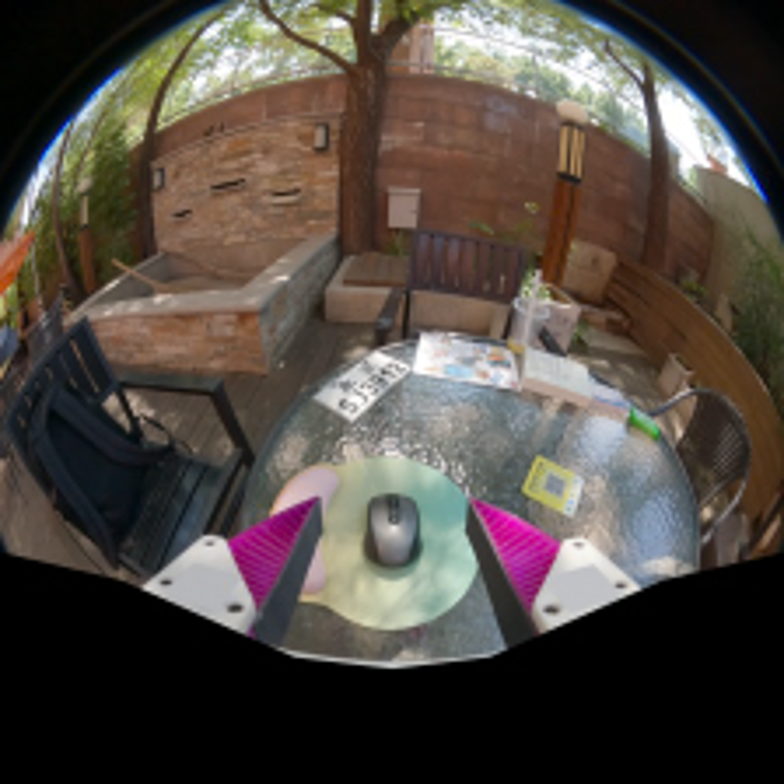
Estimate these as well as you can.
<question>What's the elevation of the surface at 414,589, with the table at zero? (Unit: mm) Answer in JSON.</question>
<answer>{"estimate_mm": 0}</answer>
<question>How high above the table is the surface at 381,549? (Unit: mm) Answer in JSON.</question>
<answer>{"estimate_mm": 36}</answer>
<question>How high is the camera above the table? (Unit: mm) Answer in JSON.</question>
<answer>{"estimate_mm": 336}</answer>
